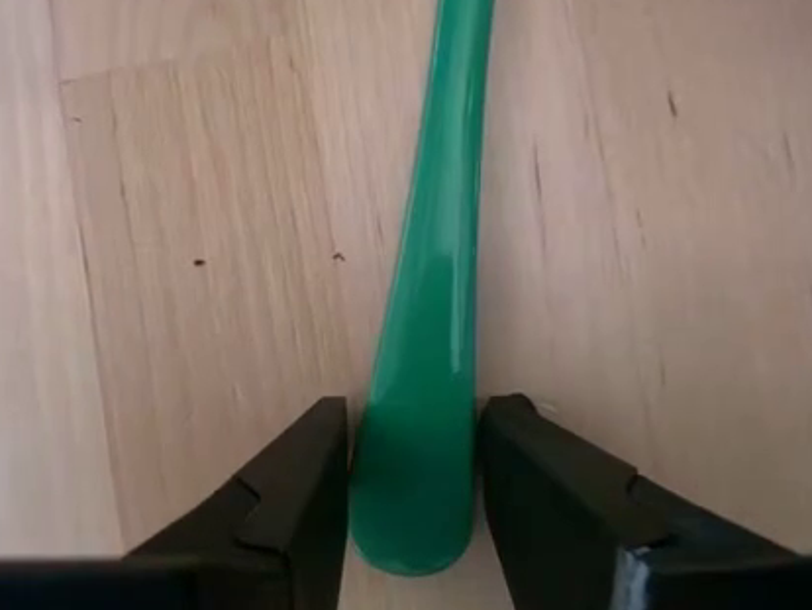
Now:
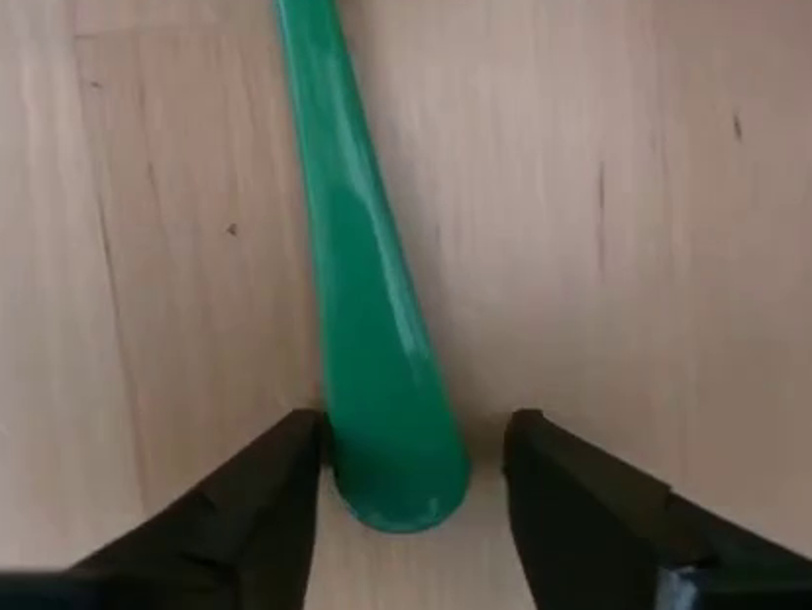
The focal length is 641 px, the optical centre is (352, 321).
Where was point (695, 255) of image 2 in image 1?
[646, 240]
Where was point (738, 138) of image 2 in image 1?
[679, 121]
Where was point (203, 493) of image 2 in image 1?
on the gripper
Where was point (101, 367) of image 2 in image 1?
[80, 370]
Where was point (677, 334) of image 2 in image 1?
[636, 321]
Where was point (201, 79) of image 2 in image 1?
[161, 108]
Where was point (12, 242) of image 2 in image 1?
[8, 260]
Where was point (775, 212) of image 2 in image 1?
[729, 192]
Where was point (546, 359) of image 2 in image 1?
[497, 350]
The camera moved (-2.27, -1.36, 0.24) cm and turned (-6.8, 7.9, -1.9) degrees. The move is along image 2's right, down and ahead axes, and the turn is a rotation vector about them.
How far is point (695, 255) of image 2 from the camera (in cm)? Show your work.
Same point in image 1: (646, 240)
Lens distortion: small
Without the rotation = (646, 240) rotated by (6.8, -7.9, 1.9) degrees = (553, 176)
Disparity in x = 553 − 695 = -142 px
Pixels from centre = 553 − 352 = 201 px
Depth = (focal length × move right − pixels from centre × move ahead) ÷ disparity = (641 × (-2.27) − 201 × 0.24) ÷ (-142) = (-1455.07 − 48.24) ÷ (-142) = -1503.31 ÷ (-142) = 10.6 cm
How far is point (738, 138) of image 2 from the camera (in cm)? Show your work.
Same point in image 1: (679, 121)
Lens distortion: small
Without the rotation = (679, 121) rotated by (6.8, -7.9, 1.9) degrees = (593, 58)
Disparity in x = 593 − 738 = -145 px
Pixels from centre = 593 − 352 = 241 px
Depth = (focal length × move right − pixels from centre × move ahead) ÷ disparity = (641 × (-2.27) − 241 × 0.24) ÷ (-145) = (-1455.07 − 57.84) ÷ (-145) = -1512.91 ÷ (-145) = 10.4 cm
